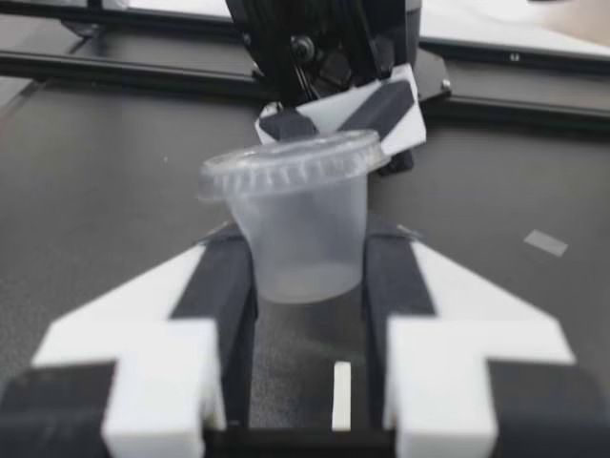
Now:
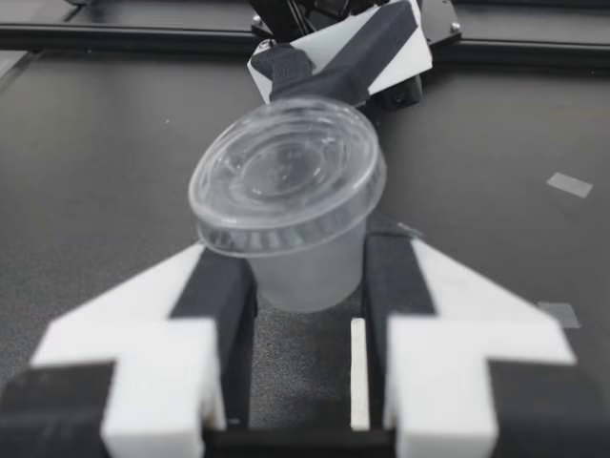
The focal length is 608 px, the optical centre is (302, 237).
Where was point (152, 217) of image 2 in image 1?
[147, 252]
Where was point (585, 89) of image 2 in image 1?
[565, 151]
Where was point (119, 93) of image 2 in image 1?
[121, 128]
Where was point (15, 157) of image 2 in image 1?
[17, 185]
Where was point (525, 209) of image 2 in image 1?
[504, 264]
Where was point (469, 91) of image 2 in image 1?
[456, 146]
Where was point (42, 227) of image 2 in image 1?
[40, 256]
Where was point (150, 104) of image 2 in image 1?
[150, 140]
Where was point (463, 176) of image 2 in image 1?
[447, 229]
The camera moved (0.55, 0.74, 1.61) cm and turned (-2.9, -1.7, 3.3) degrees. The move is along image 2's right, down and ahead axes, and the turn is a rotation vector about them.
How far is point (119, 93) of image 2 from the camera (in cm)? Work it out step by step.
Same point in image 1: (121, 128)
Lens distortion: small
Without the rotation = (121, 128) rotated by (2.9, 1.7, -3.3) degrees = (132, 107)
Disparity in y = 107 − 93 = 14 px
Pixels from centre = 107 − 237 = -130 px
Depth = (focal length × move down − pixels from centre × move ahead) / disparity = (608 × 0.74 − (-130) × 1.61) / 14 = (449.92 − (-209.3)) / 14 = 659.22 / 14 = 47.1 cm
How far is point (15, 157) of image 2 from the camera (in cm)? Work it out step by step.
Same point in image 1: (17, 185)
Lens distortion: small
Without the rotation = (17, 185) rotated by (2.9, 1.7, -3.3) degrees = (34, 171)
Disparity in x = 34 − 15 = 19 px
Pixels from centre = 34 − 302 = -268 px
Depth = (focal length × move right − pixels from centre × move ahead) / disparity = (608 × 0.55 − (-268) × 1.61) / 19 = (334.4 − (-431.48)) / 19 = 765.88 / 19 = 40.3 cm
